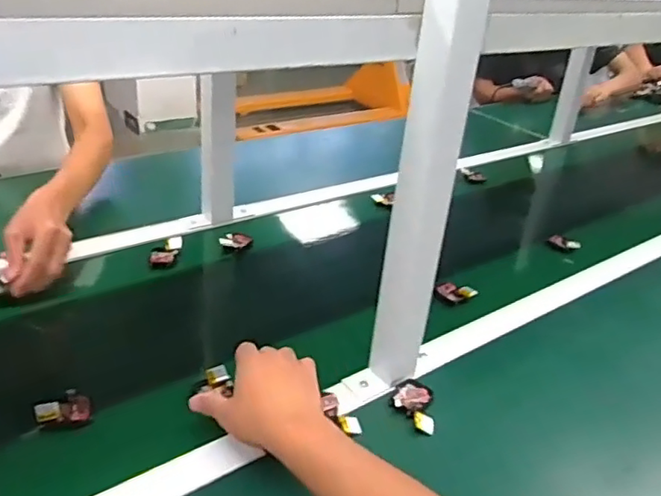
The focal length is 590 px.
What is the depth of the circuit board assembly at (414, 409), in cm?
64.0
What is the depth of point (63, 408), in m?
0.579
